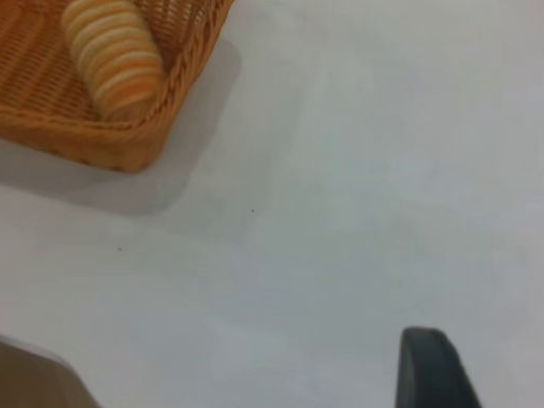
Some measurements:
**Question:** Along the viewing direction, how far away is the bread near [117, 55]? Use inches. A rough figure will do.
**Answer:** 18 in.

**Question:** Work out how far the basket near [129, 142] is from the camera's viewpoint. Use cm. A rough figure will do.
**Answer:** 40 cm.

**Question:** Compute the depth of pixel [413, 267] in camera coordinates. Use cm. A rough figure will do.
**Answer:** 48 cm.

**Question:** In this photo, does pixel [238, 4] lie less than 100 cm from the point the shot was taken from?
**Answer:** Yes.

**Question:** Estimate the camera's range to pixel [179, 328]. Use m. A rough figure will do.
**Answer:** 0.43 m.

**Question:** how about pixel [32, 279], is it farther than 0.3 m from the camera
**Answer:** Yes.

